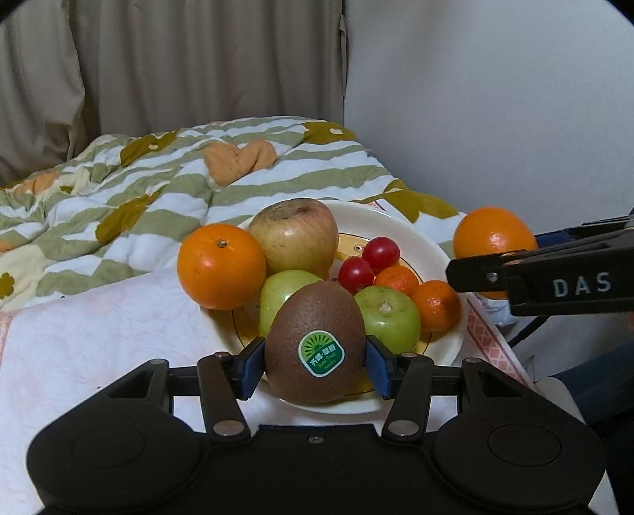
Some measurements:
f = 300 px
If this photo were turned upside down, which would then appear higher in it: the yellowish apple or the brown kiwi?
the brown kiwi
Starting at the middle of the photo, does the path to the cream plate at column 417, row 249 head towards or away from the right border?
towards
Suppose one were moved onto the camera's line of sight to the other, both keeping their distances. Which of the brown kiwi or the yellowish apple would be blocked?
the yellowish apple
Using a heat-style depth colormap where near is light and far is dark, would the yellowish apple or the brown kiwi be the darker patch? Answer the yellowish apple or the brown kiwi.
the yellowish apple
